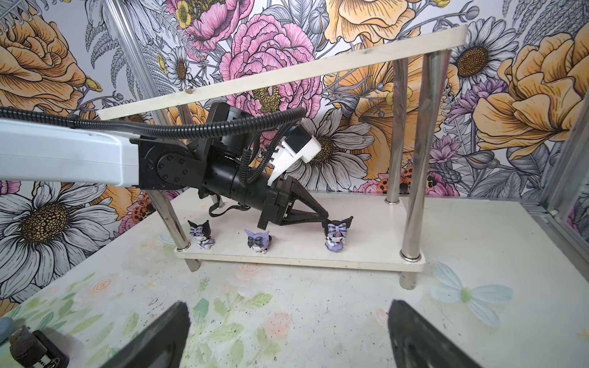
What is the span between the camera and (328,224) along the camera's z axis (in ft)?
1.114

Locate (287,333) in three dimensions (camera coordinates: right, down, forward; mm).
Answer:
(-2, 213, 339)

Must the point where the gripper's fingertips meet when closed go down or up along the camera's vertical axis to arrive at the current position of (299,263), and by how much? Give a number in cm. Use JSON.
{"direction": "down", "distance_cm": 6.9}

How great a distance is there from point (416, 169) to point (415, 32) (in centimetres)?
37.8

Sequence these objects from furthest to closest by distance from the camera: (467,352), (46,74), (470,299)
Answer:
(46,74) > (470,299) > (467,352)

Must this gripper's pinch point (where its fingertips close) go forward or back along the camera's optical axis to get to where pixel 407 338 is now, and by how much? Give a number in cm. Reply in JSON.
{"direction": "back", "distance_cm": 1.8}

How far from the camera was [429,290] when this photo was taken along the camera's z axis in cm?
35.6

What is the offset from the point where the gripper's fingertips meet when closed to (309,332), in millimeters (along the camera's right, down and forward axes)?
(34, 158, 239)

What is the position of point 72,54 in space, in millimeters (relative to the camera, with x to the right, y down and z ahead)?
(-639, -392, 611)

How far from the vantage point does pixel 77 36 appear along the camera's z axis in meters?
0.621

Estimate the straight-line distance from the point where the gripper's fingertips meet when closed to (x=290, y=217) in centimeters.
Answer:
24.3

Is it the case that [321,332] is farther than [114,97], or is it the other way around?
[114,97]

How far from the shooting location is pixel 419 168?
0.265 m

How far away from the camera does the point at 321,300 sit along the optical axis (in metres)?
0.375

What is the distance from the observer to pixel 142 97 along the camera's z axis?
78.9cm

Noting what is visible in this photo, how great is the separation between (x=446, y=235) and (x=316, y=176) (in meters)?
0.394

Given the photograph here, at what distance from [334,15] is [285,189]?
46.0 centimetres

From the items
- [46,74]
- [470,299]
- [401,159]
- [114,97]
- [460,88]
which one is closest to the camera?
[470,299]

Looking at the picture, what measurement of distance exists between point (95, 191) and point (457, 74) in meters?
1.059

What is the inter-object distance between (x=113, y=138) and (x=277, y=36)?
0.507 metres

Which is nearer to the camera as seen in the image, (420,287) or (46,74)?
(420,287)

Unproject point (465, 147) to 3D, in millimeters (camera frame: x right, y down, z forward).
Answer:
(447, -112, 521)

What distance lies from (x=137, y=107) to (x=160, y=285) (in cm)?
36.7

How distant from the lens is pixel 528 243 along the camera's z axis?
1.311 feet

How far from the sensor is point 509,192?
0.533 meters

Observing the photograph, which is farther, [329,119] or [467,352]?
[329,119]

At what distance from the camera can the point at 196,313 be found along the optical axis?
1.308ft
